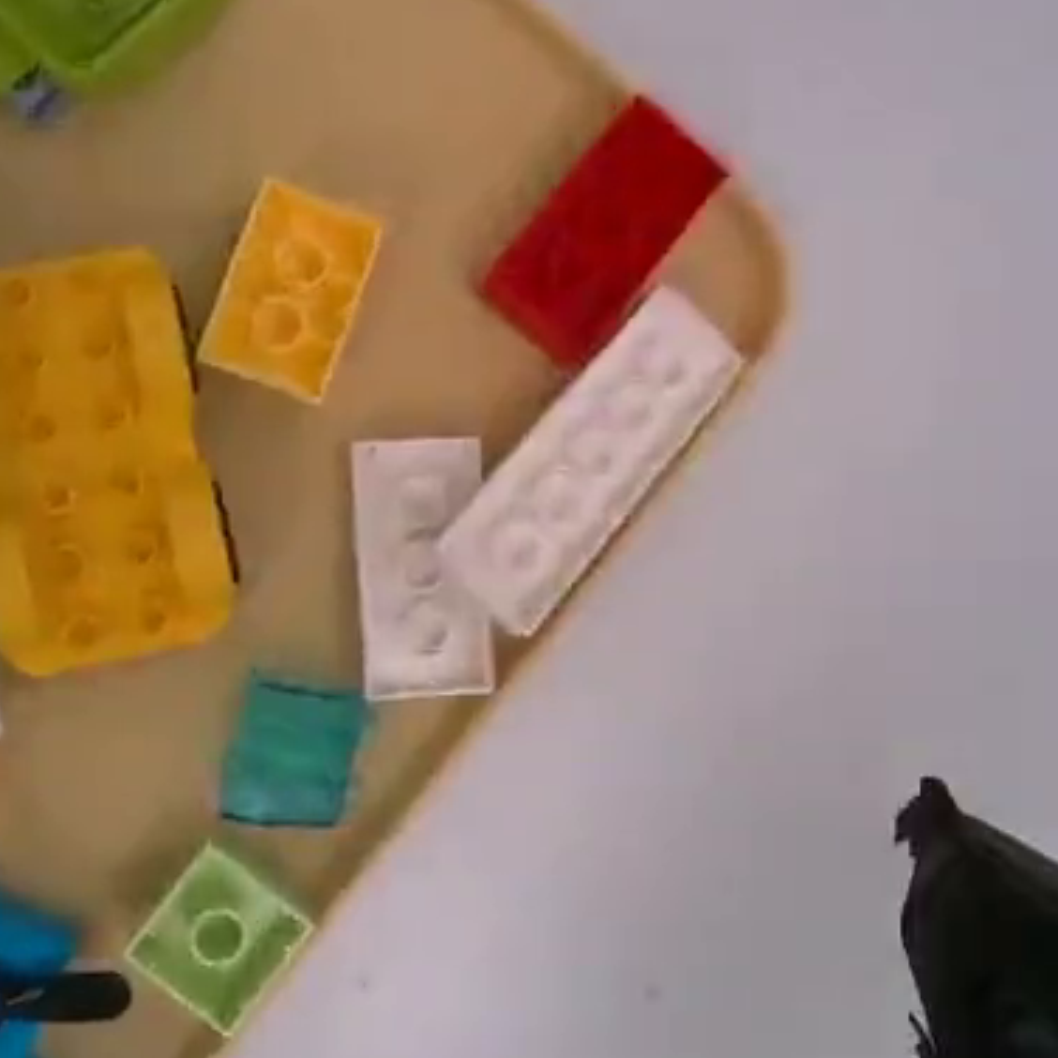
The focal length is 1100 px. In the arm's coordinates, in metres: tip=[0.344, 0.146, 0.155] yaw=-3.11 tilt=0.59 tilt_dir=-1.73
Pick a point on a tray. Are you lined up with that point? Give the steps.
Tray: at (389, 66)
Where the gripper would land: (283, 705)
Error right in the image: about 0.027 m
Error up in the image: about 0.170 m
Image right, in the arm's axes = (cos(yaw), sin(yaw)) = (cos(-3.11), sin(-3.11)) = (-1.000, -0.032)
Image up, in the arm's axes = (-sin(yaw), cos(yaw)) = (0.032, -1.000)
Move = error right * image right + error up * image up = 0.027 * (-1.000, -0.032) + 0.170 * (0.032, -1.000) = (-0.022, -0.171) m
Target = tip + move = (0.344, 0.146) + (-0.022, -0.171) = (0.322, -0.025) m
Length of the move = sqrt((-0.022)^2 + (-0.171)^2) = 0.172 m
Lined up (within 0.02 m)? 0.172 >= 0.02, so no
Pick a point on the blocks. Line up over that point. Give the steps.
Blocks: at (586, 454)
Where the gripper would land: (283, 705)
Error right in the image: about 0.076 m
Error up in the image: about 0.063 m
Image right, in the arm's axes = (cos(yaw), sin(yaw)) = (cos(-3.11), sin(-3.11)) = (-1.000, -0.032)
Image up, in the arm's axes = (-sin(yaw), cos(yaw)) = (0.032, -1.000)
Move = error right * image right + error up * image up = 0.076 * (-1.000, -0.032) + 0.063 * (0.032, -1.000) = (-0.074, -0.065) m
Target = tip + move = (0.344, 0.146) + (-0.074, -0.065) = (0.270, 0.081) m
Length of the move = sqrt((-0.074)^2 + (-0.065)^2) = 0.098 m
Lined up before the move (within 0.02 m)? 0.098 >= 0.02, so no
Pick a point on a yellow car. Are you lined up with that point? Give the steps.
Yellow car: at (85, 454)
Where the gripper would land: (283, 705)
Error right in the image: about -0.047 m
Error up in the image: about 0.061 m
Image right, in the arm's axes = (cos(yaw), sin(yaw)) = (cos(-3.11), sin(-3.11)) = (-1.000, -0.032)
Image up, in the arm's axes = (-sin(yaw), cos(yaw)) = (0.032, -1.000)
Move = error right * image right + error up * image up = -0.047 * (-1.000, -0.032) + 0.061 * (0.032, -1.000) = (0.049, -0.059) m
Target = tip + move = (0.344, 0.146) + (0.049, -0.059) = (0.393, 0.087) m
Length of the move = sqrt(0.049^2 + (-0.059)^2) = 0.077 m
Lined up (within 0.02 m)? 0.077 >= 0.02, so no
